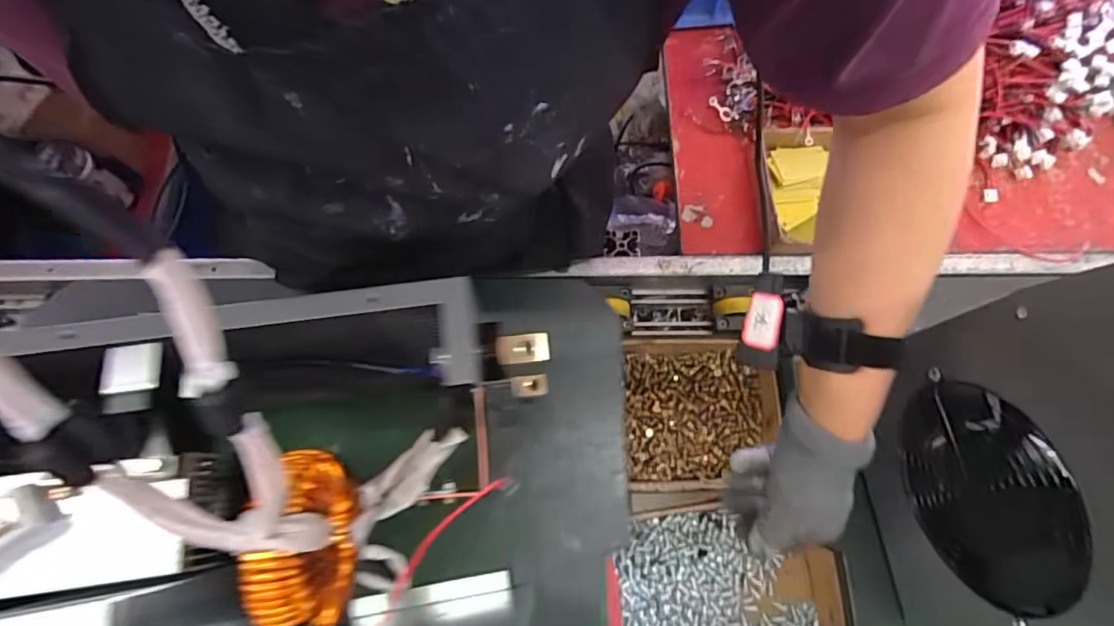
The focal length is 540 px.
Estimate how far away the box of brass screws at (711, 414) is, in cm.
57.8
